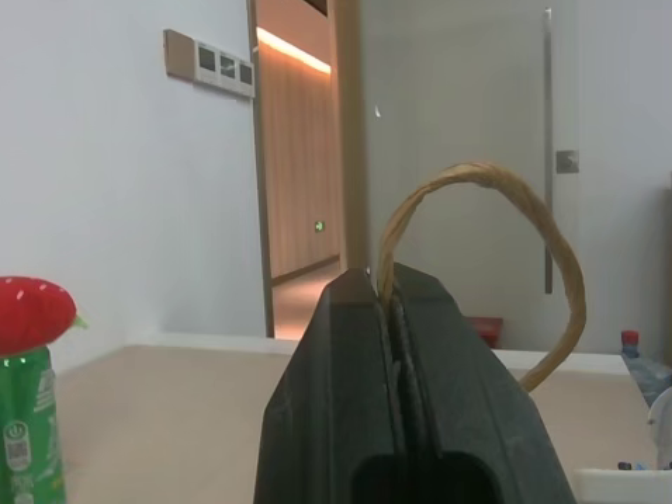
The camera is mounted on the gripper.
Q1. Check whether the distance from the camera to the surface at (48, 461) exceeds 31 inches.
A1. No.

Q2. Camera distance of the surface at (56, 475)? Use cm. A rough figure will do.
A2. Around 43 centimetres.

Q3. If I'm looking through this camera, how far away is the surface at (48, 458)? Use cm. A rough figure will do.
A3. Around 42 centimetres.

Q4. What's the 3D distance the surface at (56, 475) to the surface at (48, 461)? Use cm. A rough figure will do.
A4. Around 2 centimetres.

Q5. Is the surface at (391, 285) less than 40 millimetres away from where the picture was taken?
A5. No.

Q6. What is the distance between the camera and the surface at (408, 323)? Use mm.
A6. Around 73 millimetres.

